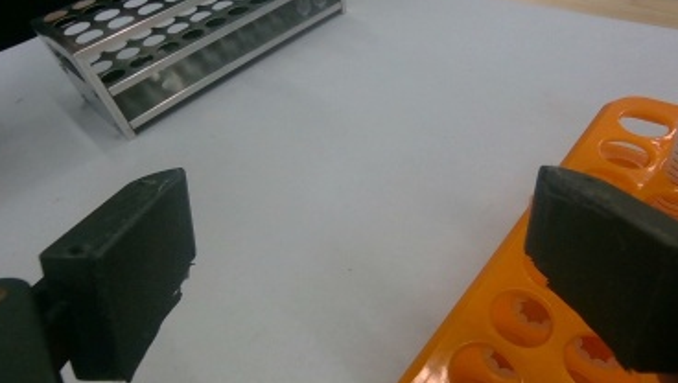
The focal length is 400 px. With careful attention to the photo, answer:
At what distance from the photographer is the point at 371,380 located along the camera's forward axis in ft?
0.534

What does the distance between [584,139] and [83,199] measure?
0.293 m

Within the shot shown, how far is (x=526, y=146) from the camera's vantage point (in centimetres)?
24.1

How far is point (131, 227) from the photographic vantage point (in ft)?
0.232

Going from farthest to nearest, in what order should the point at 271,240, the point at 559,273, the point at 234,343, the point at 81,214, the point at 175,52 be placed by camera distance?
1. the point at 175,52
2. the point at 81,214
3. the point at 271,240
4. the point at 234,343
5. the point at 559,273

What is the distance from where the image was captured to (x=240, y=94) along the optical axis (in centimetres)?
32.4

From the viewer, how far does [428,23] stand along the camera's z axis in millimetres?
364

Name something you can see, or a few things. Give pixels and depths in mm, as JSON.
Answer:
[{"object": "steel rack", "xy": [188, 35], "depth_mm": 312}]

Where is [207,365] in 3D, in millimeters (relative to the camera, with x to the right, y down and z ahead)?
(-59, 77, 176)

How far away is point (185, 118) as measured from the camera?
312mm

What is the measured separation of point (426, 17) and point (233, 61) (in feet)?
0.596

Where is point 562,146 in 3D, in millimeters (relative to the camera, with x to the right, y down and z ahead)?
(131, -27, 237)

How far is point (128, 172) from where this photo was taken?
0.910ft

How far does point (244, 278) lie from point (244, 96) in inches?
6.75

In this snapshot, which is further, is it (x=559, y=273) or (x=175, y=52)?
(x=175, y=52)

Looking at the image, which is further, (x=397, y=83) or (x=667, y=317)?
(x=397, y=83)

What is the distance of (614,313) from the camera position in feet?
0.236

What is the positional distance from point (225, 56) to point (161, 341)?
9.33 inches
